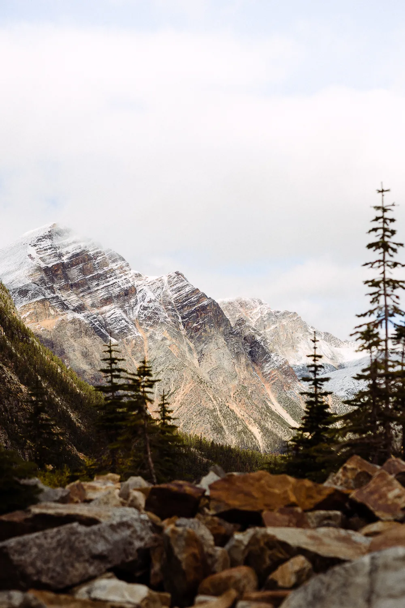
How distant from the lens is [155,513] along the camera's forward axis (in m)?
13.7

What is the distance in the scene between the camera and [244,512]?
42.7 feet

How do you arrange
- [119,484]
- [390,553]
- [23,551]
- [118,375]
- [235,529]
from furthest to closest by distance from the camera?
[118,375], [119,484], [235,529], [23,551], [390,553]

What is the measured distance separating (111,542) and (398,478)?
887 cm

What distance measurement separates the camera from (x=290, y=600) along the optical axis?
313 inches

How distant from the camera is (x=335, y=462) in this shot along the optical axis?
75.0ft

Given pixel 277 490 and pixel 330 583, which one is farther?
pixel 277 490

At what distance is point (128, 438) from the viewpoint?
31828 mm

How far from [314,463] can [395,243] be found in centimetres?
1397

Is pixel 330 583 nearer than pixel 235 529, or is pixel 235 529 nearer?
pixel 330 583

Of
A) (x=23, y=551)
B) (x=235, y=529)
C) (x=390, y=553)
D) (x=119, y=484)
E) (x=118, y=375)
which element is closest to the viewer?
(x=390, y=553)

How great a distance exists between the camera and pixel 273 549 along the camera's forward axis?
10.2m

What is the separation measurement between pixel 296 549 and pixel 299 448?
978 inches

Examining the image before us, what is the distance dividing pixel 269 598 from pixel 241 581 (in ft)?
4.15

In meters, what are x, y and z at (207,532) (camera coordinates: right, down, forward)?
(0.13, 5.72, 11.84)

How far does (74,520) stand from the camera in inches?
454

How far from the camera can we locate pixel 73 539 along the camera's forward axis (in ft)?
33.1

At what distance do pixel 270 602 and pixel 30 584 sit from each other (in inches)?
186

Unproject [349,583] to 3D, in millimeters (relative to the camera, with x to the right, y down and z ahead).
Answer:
(2375, 4518, 7656)

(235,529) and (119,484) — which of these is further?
(119,484)

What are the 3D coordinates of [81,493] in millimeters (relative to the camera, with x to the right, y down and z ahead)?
(-3987, 6232, 15609)

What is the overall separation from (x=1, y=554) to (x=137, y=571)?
3111 millimetres

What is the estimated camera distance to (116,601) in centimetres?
890
